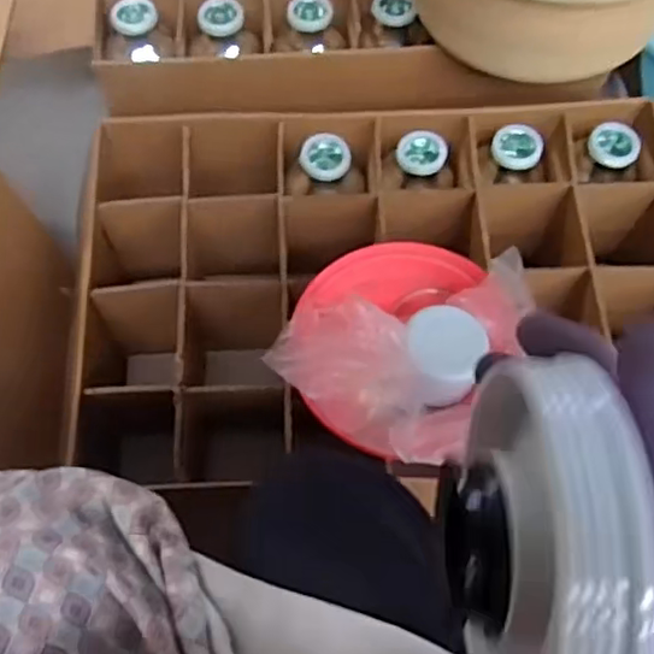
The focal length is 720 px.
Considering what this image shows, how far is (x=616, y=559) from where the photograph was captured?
18.3 cm

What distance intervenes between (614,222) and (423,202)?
0.912 ft

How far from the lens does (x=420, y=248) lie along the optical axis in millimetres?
776

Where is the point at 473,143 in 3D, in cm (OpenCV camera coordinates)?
(17.6, -22.0, 90.5)

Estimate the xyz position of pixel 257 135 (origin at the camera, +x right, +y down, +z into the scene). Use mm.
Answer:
(-93, -244, 939)

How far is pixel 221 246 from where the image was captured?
0.943 m

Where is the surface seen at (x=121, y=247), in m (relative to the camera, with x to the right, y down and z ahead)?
(-0.277, -0.104, 0.952)

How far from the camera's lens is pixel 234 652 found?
1.417 feet

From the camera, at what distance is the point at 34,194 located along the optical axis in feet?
3.572

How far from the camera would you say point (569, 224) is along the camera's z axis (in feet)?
2.887

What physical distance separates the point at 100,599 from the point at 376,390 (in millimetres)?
299

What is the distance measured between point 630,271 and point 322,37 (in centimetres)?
50.5

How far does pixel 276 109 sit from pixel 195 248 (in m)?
0.226

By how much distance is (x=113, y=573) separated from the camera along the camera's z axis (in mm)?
418

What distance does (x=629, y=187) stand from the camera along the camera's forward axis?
931 millimetres

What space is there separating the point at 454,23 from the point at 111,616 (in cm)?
75.6

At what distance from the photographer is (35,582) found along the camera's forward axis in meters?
0.406
